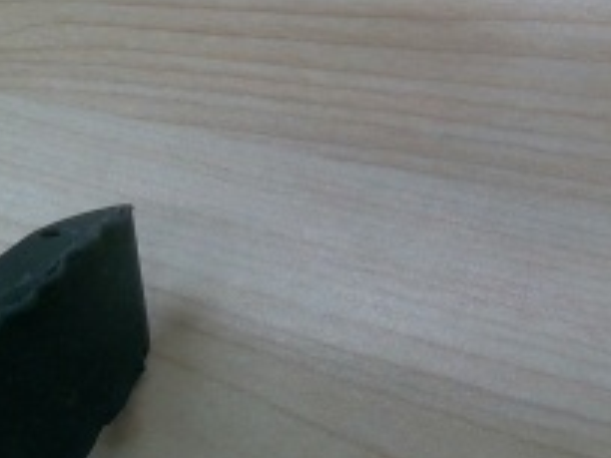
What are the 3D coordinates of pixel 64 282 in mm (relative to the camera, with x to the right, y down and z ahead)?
(-25, 6, 73)

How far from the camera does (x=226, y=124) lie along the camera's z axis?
115mm

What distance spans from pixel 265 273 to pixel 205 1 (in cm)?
5.7

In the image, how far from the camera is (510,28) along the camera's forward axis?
0.115 m

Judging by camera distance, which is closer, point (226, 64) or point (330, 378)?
point (330, 378)

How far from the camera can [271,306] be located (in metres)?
0.101

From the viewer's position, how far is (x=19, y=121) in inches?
4.77

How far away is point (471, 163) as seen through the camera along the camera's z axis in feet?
0.347

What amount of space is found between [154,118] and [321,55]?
0.104 ft

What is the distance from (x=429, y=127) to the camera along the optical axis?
11.0cm

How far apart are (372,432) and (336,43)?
0.068 m

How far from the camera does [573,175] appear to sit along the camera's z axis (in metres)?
0.102

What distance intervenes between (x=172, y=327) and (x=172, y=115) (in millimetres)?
38

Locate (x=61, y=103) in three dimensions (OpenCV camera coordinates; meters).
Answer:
(-0.043, -0.023, 0.122)

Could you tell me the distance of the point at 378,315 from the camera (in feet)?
0.322

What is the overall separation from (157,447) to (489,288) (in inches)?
2.07

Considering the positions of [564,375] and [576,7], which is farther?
[576,7]

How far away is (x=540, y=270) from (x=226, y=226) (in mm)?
50

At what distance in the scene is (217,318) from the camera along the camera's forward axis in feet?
0.334

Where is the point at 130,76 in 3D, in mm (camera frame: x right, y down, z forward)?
(-31, -28, 122)

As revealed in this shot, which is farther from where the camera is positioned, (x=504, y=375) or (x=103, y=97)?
(x=103, y=97)
